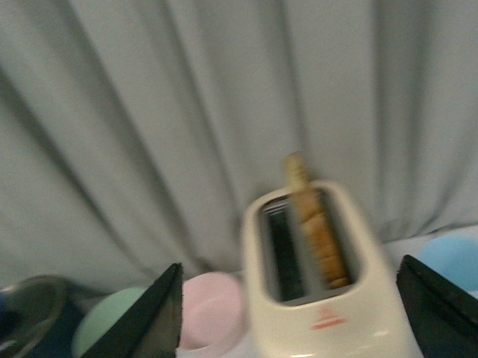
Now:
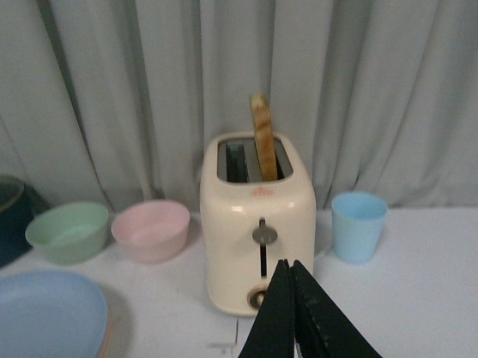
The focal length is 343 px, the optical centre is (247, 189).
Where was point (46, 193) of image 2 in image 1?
[89, 282]
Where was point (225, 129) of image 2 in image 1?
[261, 189]
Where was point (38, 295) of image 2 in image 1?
out of view
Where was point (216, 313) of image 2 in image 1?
out of view
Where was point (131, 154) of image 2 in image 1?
[161, 236]
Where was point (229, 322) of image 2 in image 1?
out of view
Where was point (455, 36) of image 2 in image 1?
out of view
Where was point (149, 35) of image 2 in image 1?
[139, 115]
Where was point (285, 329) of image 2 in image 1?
on the gripper
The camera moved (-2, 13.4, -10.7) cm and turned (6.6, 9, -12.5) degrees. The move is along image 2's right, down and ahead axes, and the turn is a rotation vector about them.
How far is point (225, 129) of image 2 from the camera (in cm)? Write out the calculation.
In image 1: (261, 189)
Lens distortion: small
Corrected for the turn = (261, 189) rotated by (-6.6, -9, 12.5) degrees = (203, 226)
Parallax in y = 226 − 129 = 97 px
Pixels from centre = 226 − 189 = 37 px
Depth = (focal length × move down − pixels from centre × move ahead) / parallax = (343 × 13.4 − 37 × (-10.7)) / 97 = (4596.2 − (-395.9)) / 97 = 4992.1 / 97 = 51.5 cm
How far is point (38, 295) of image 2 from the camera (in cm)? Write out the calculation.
In image 1: out of view, so can't triangulate
Depth by eye ≈ 43.4 cm
